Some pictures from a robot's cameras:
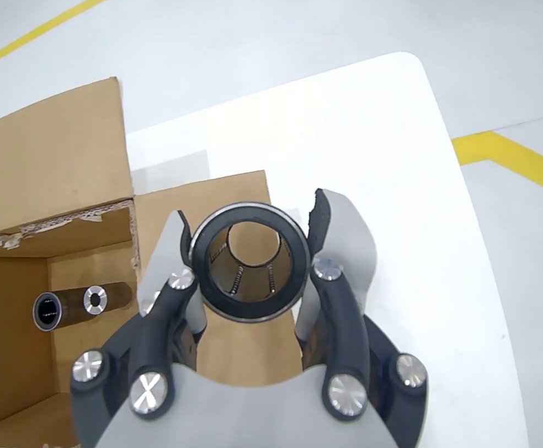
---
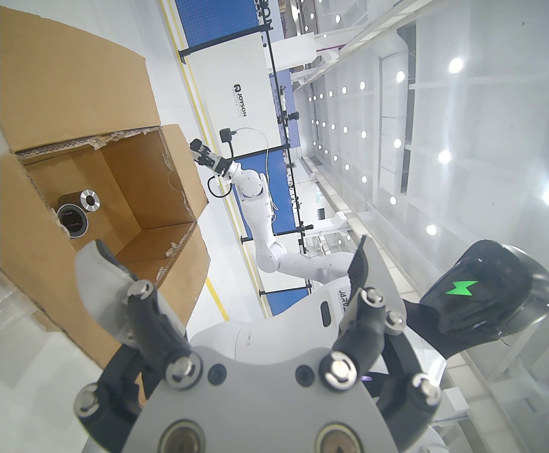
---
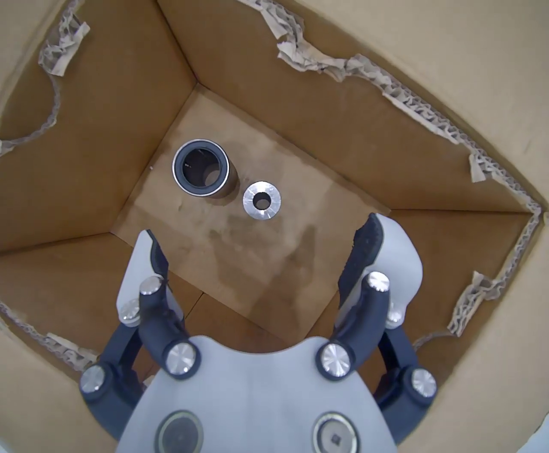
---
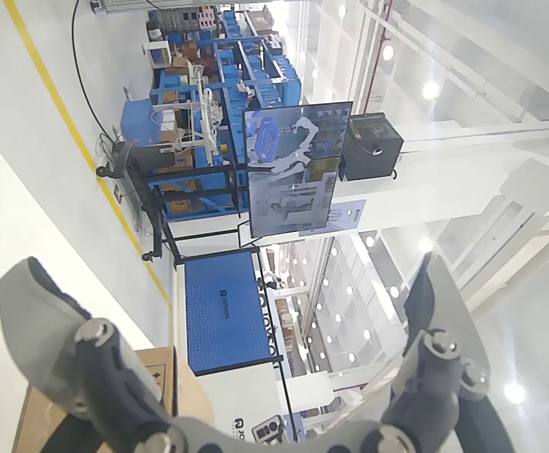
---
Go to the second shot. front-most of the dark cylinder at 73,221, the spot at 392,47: the dark cylinder at 73,221
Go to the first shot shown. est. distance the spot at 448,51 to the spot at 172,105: 46.2 in
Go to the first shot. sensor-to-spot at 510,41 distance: 35.7 in
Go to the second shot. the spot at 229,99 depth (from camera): 104.9 in
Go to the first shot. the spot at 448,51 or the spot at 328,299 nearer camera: the spot at 328,299
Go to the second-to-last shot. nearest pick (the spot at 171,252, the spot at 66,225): the spot at 66,225
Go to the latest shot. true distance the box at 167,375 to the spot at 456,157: 176.1 in
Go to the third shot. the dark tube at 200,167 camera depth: 8.6 in
